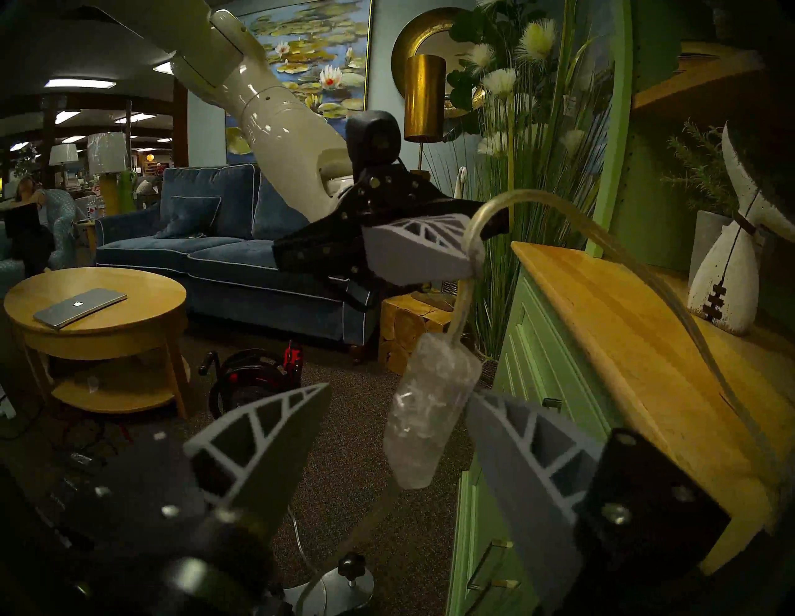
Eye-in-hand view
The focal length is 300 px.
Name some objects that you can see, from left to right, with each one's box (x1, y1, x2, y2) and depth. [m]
1. round wooden coffee table: [4, 267, 193, 418], 0.886 m
2. blue sofa: [96, 164, 378, 345], 1.490 m
3. water lily painting: [226, 0, 372, 164], 1.923 m
4. white flower: [319, 65, 342, 89], 1.989 m
5. wooden box: [379, 295, 452, 375], 1.414 m
6. round gold mirror: [391, 7, 484, 118], 1.683 m
7. gold table lamp: [404, 54, 446, 179], 1.443 m
8. potted green plant: [447, 0, 613, 375], 1.558 m
9. white flower: [464, 43, 494, 74], 1.190 m
10. white flower: [477, 132, 508, 157], 1.068 m
11. white flower: [482, 68, 517, 97], 0.846 m
12. white flower: [517, 19, 557, 61], 0.618 m
13. white flower: [561, 129, 585, 156], 0.888 m

